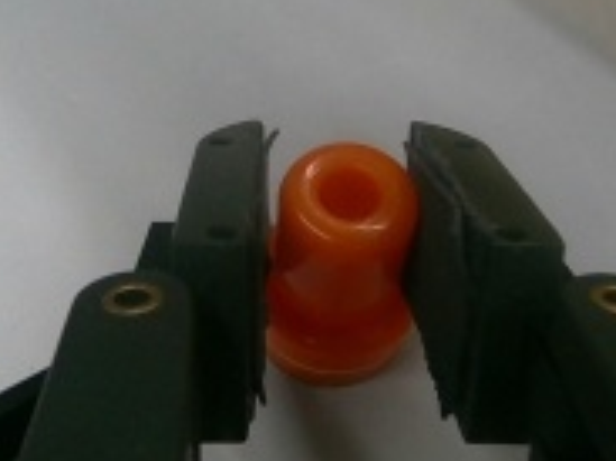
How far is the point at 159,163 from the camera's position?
0.136m

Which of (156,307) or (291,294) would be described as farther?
(291,294)

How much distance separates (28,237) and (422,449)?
0.243ft

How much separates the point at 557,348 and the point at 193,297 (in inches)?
1.42

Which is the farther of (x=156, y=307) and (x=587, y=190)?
(x=587, y=190)

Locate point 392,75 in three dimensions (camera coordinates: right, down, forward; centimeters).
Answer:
(1.7, -3.2, 15.1)

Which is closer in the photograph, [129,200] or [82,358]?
[82,358]

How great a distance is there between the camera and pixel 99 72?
147 millimetres

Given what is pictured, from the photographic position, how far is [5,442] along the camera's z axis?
0.069 m

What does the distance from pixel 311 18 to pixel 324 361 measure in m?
0.086

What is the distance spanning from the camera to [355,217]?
93mm

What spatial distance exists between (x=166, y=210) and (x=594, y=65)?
0.313ft

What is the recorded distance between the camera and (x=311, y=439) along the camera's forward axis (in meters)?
0.113

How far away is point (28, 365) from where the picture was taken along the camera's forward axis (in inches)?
4.52

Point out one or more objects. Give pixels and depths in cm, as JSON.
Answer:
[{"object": "small orange flanged plastic bushing", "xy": [341, 254], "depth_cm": 9.1}]

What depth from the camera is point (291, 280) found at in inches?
3.79

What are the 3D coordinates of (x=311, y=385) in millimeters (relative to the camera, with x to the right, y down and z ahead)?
(0, 23, 112)

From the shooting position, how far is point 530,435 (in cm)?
8.1
